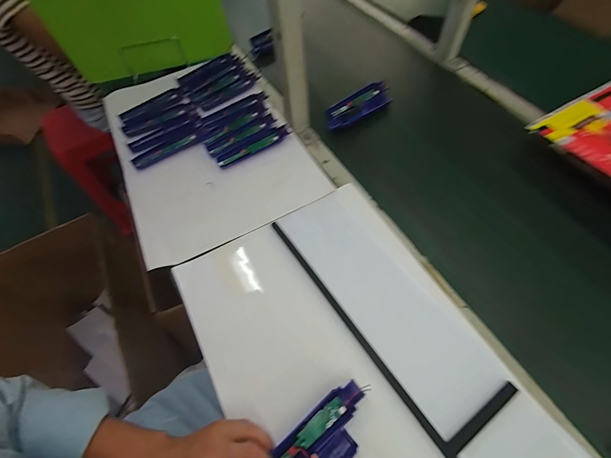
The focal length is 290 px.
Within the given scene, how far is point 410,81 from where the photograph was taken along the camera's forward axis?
72.1 cm

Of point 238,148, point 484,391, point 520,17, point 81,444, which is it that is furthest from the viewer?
point 520,17

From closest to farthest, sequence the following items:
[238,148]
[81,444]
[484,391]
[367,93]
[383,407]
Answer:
1. [81,444]
2. [484,391]
3. [383,407]
4. [238,148]
5. [367,93]

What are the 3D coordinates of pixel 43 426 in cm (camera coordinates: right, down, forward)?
(-30.7, 23.2, 33.5)

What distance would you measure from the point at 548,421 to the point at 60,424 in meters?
0.596

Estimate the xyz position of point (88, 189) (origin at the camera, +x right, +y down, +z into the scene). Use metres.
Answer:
(-1.065, -0.197, 1.404)

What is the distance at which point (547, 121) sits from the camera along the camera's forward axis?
54.4 centimetres

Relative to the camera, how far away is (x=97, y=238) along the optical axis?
96.0cm

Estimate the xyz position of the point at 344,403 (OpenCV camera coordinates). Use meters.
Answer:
(0.051, 0.233, 0.380)

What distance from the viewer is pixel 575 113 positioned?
0.550 meters

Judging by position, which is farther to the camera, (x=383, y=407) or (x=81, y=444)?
(x=383, y=407)

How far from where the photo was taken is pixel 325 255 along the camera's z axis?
1.747 ft

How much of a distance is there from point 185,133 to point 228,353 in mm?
479

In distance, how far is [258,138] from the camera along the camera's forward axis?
635mm

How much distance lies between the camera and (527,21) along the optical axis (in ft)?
2.631

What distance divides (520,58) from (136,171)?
1.091 meters

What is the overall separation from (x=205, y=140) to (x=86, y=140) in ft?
2.767

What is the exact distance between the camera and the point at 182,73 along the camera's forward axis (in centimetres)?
77.9

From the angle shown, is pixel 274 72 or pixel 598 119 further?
pixel 274 72

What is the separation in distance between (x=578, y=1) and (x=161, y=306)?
7.575ft

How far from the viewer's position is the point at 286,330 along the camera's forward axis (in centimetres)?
50.5

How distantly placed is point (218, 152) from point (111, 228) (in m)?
0.575

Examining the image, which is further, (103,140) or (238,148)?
(103,140)
